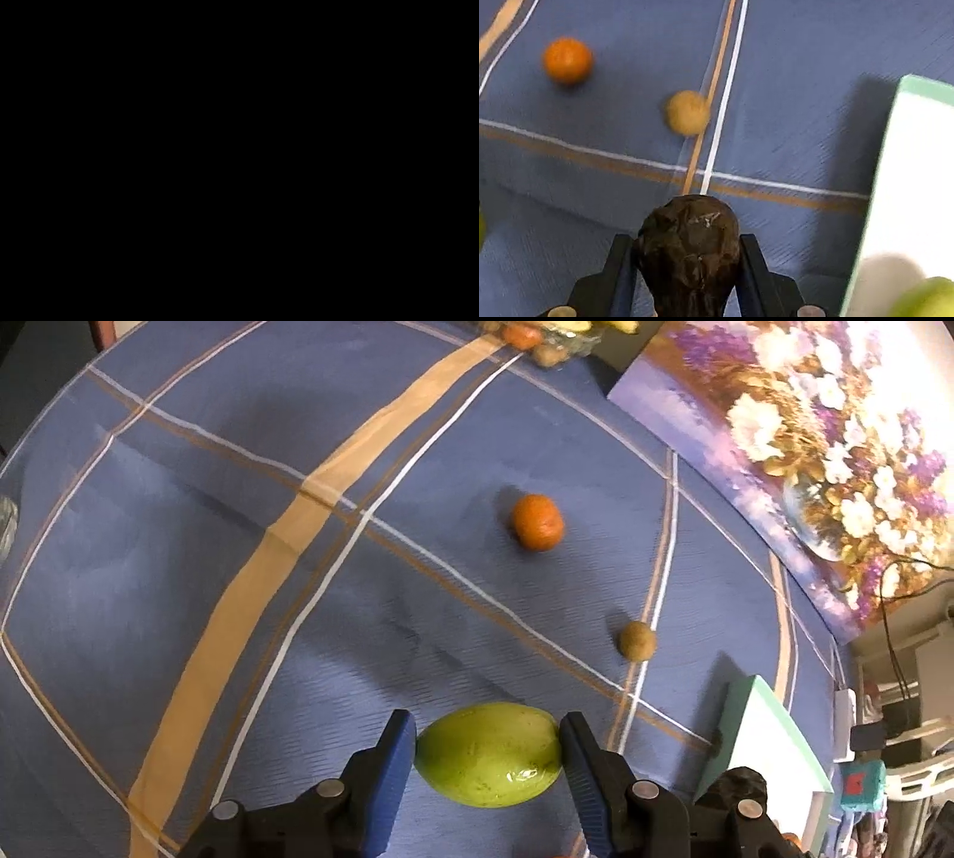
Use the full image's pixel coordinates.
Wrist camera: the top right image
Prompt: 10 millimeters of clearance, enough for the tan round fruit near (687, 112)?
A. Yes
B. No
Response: B

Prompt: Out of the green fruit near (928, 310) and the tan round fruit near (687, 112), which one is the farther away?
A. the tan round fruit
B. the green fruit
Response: A

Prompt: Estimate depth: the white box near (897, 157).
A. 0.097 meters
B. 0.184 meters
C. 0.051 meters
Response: B

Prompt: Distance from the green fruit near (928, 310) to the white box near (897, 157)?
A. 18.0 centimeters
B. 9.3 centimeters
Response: B

